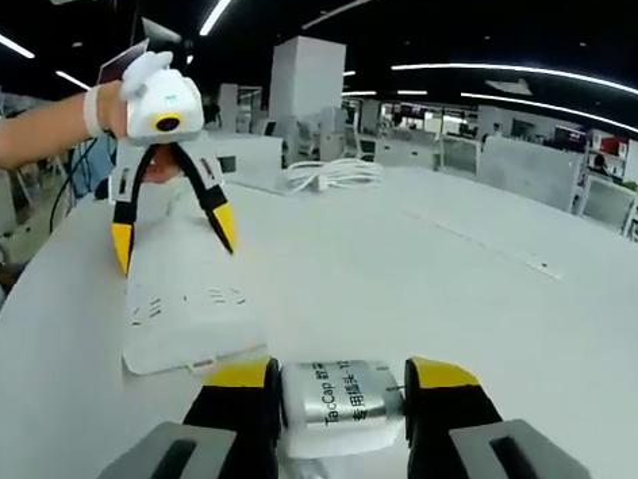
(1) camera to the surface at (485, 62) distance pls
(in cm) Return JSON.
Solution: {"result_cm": 342.7}
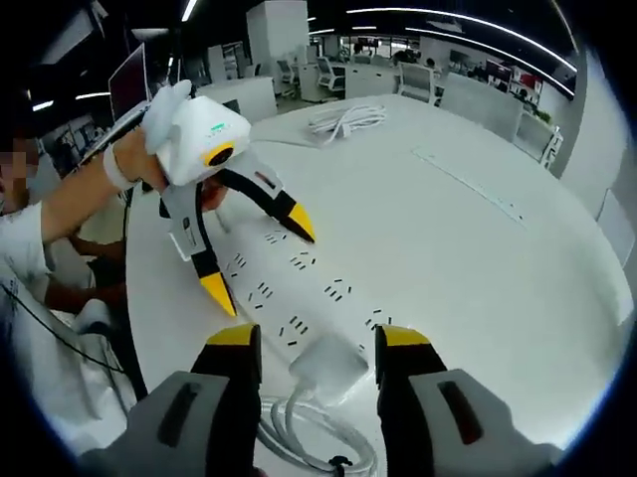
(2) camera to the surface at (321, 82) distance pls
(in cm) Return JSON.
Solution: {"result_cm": 264.7}
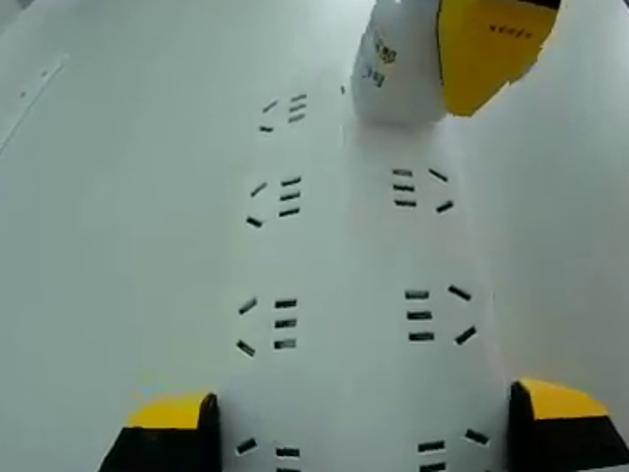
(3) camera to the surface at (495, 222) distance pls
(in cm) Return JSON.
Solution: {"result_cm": 14.7}
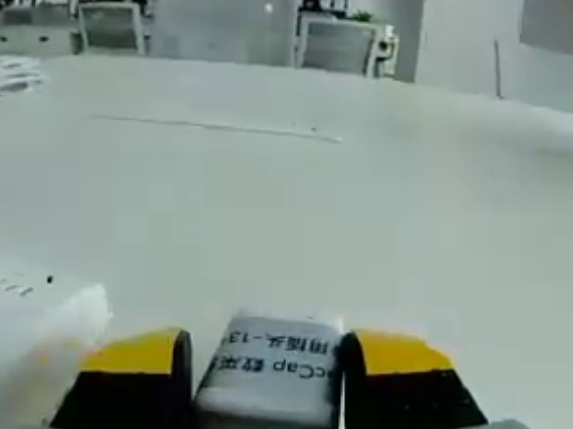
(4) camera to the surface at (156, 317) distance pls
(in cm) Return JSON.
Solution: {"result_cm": 16.4}
